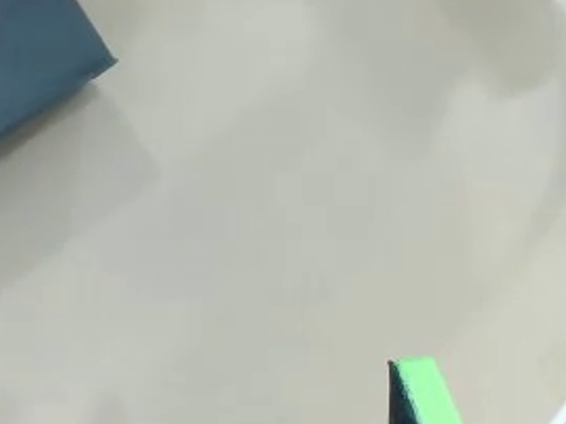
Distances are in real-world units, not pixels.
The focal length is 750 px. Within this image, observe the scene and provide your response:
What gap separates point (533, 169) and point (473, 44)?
115 mm

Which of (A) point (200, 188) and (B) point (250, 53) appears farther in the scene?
(B) point (250, 53)

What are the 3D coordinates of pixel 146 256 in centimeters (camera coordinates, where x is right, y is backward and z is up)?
(-8.5, -47.0, -2.8)

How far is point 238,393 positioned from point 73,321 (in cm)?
11.3

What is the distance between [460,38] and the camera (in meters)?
0.614

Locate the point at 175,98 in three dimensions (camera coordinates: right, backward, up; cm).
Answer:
(-7.2, -50.7, 7.7)

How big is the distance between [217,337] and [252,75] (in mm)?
188

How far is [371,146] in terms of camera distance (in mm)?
552

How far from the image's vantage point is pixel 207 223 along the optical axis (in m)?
0.490

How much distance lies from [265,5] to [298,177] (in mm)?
137

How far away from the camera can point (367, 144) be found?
550 millimetres

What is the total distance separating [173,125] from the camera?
50.1 centimetres

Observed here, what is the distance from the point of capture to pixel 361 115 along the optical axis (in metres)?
0.555

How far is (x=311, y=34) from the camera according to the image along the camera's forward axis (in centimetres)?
56.1

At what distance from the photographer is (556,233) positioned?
59.4cm

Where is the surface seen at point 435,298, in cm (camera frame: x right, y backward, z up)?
(11.1, -53.6, -6.2)

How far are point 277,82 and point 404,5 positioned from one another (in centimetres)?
14.4

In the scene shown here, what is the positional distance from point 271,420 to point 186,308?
90 mm

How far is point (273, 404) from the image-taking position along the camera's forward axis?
47.3 centimetres
